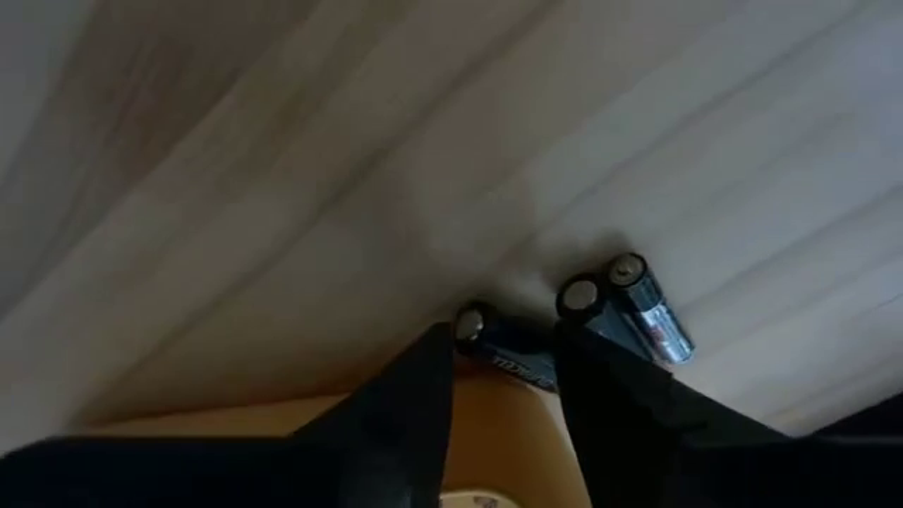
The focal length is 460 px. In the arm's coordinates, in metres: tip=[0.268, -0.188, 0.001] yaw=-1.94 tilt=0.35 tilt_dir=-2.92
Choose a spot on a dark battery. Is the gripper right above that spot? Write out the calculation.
Dark battery: pixel (505, 340)
Where the gripper would land: (497, 330)
Offset right in the image ≈ 0.002 m
Offset up in the image ≈ -0.003 m
Image right, in the arm's axes = (cos(yaw), sin(yaw)) = (cos(-1.94), sin(-1.94)) = (-0.361, -0.933)
Image up, in the arm's axes = (-sin(yaw), cos(yaw)) = (0.933, -0.361)
Move = offset right * image right + offset up * image up = 0.002 * (-0.361, -0.933) + (-0.003) * (0.933, -0.361) = (-0.004, -0.001) m
Goal = tip + move = (0.268, -0.188) + (-0.004, -0.001) = (0.264, -0.189) m
Length of the move = sqrt((-0.004)^2 + (-0.001)^2) = 0.004 m
Lined up (within 0.02 m)? 0.004 < 0.02, so yes
